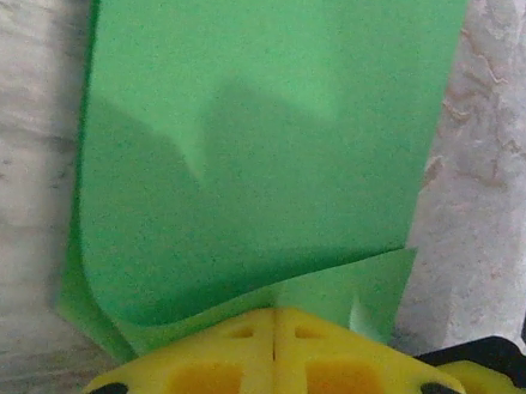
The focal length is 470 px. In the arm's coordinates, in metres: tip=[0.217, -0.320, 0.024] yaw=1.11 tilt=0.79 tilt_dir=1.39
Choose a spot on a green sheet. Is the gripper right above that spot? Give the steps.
Green sheet: pixel (271, 89)
Going straight down, the gripper lands at: (240, 317)
Gap right in the picture ~ 0.006 m
Gap up in the picture ~ 0.047 m
Picture right, in the arm's axes = (cos(yaw), sin(yaw)) = (cos(1.11), sin(1.11)) = (0.445, 0.896)
Picture up, in the arm's axes = (-sin(yaw), cos(yaw)) = (-0.896, 0.445)
Move = gap right * picture right + gap up * picture up = 0.006 * (0.445, 0.896) + 0.047 * (-0.896, 0.445) = (-0.039, 0.026) m
Goal = tip + move = (0.217, -0.320) + (-0.039, 0.026) = (0.178, -0.294) m
Length of the move = sqrt((-0.039)**2 + 0.026**2) = 0.047 m
Lined up (within 0.02 m)? 0.047 >= 0.02, so no
